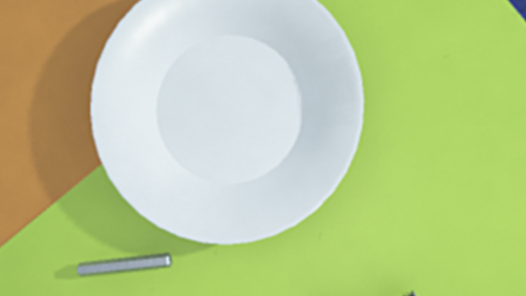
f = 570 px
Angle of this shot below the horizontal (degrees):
82 deg
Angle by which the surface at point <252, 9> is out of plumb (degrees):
65 deg
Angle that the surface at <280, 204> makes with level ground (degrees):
25 deg
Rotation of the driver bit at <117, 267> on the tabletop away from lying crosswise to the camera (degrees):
7 deg
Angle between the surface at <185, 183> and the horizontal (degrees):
27 deg
